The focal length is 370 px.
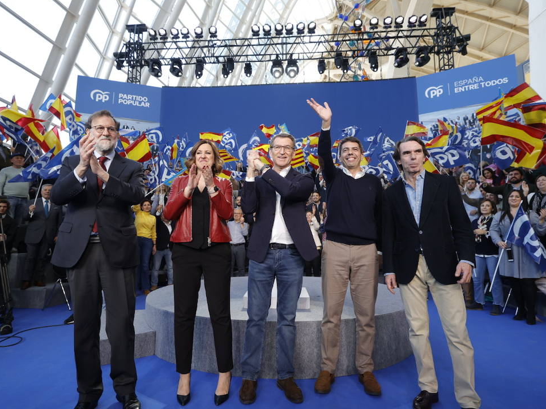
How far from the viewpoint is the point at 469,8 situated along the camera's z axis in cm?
2067

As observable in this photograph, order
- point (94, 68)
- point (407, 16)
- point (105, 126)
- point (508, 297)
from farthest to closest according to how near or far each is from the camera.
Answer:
point (407, 16), point (94, 68), point (508, 297), point (105, 126)

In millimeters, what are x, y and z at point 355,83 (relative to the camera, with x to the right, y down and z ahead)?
(2701, -3959, 11931)

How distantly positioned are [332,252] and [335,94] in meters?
10.3

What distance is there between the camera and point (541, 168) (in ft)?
18.6

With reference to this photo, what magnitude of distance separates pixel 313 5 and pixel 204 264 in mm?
29609

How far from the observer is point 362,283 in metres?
2.55

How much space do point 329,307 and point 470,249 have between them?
0.98 metres

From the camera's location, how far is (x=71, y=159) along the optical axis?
2199 millimetres

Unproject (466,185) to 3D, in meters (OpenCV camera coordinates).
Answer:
(3.32, -0.33, 6.30)

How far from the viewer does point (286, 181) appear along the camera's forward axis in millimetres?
2367

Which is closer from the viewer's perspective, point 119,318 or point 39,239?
point 119,318

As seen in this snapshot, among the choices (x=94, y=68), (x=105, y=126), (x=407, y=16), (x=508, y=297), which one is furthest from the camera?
(x=407, y=16)

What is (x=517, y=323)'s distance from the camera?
14.1 ft

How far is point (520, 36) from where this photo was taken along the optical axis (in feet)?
72.7

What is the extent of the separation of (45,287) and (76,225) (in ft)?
12.5

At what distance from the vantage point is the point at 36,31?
27.8ft

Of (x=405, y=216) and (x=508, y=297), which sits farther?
(x=508, y=297)

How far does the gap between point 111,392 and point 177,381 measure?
1.50 feet

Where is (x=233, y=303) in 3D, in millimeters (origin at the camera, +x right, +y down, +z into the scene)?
(-361, 906, 3355)

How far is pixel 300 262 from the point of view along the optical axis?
2.50m

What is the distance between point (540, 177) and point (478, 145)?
9.32ft

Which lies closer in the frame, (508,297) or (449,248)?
(449,248)
